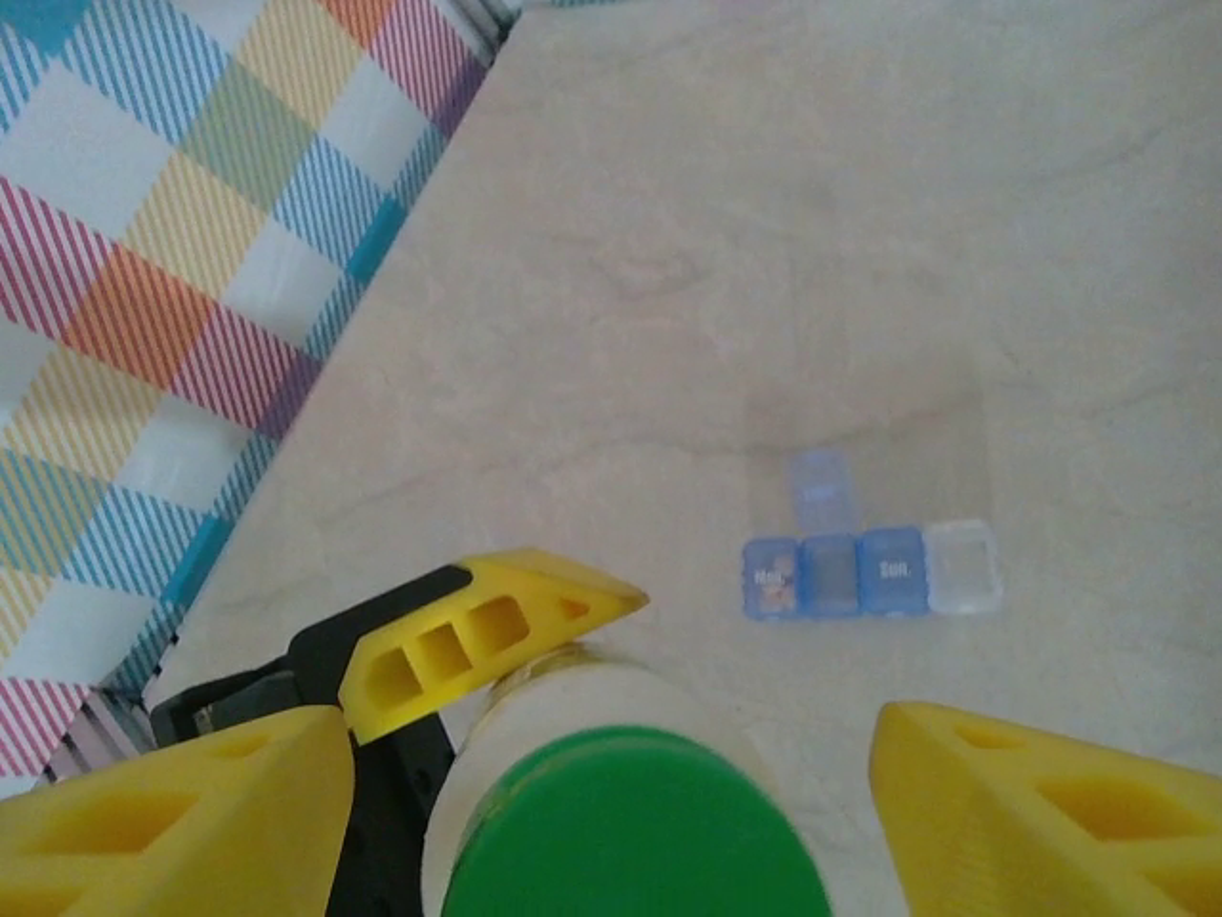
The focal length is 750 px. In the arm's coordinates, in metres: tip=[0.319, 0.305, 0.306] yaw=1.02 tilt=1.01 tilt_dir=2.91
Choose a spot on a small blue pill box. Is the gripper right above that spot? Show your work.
Small blue pill box: pixel (869, 570)
Spot straight below the gripper: (614, 744)
Error right in the picture ≈ -0.001 m
Error up in the picture ≈ 0.100 m
Picture right, in the arm's axes = (cos(yaw), sin(yaw)) = (cos(1.02), sin(1.02)) = (0.523, 0.852)
Picture up, in the arm's axes = (-sin(yaw), cos(yaw)) = (-0.852, 0.523)
Move = error right * picture right + error up * picture up = -0.001 * (0.523, 0.852) + 0.100 * (-0.852, 0.523) = (-0.086, 0.051) m
Target = tip + move = (0.319, 0.305) + (-0.086, 0.051) = (0.233, 0.356) m
Length of the move = sqrt((-0.086)^2 + 0.051^2) = 0.100 m
Lined up (within 0.02 m)? 0.100 >= 0.02, so no
